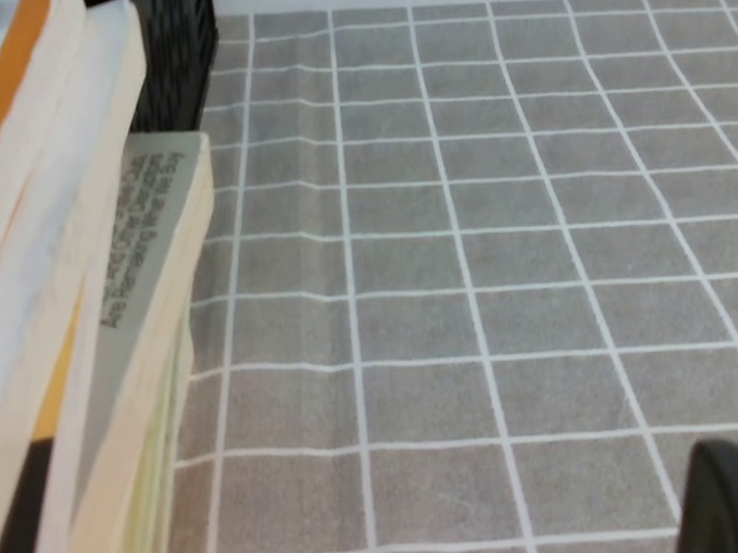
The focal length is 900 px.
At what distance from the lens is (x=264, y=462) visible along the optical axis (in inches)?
11.96

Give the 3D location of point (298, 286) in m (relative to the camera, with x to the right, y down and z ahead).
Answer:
(-0.029, 0.004, 0.371)

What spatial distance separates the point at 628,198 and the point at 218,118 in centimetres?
21.1

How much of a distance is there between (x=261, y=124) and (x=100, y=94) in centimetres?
25.6

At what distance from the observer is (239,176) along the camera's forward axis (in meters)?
0.431

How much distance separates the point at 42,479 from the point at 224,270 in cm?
22.3

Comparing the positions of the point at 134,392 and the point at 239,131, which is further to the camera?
the point at 239,131

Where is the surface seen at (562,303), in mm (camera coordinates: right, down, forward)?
(79, 11, 365)

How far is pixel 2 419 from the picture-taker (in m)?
0.155

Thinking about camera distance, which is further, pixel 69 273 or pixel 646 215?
pixel 646 215

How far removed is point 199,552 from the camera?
279 mm

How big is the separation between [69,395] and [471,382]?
185 mm

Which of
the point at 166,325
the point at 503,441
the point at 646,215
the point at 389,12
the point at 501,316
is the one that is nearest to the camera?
the point at 166,325

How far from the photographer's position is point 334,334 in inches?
13.82

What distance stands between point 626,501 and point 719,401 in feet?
0.199

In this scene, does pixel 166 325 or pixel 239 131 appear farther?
pixel 239 131

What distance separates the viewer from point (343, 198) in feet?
1.376

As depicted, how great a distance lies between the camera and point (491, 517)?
11.41 inches

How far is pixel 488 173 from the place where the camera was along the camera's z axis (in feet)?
1.428

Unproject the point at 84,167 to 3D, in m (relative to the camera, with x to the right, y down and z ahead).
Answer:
(-0.061, -0.023, 0.196)

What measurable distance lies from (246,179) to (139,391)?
0.769 ft

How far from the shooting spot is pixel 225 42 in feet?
1.751

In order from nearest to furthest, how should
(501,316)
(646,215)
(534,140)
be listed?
(501,316) < (646,215) < (534,140)
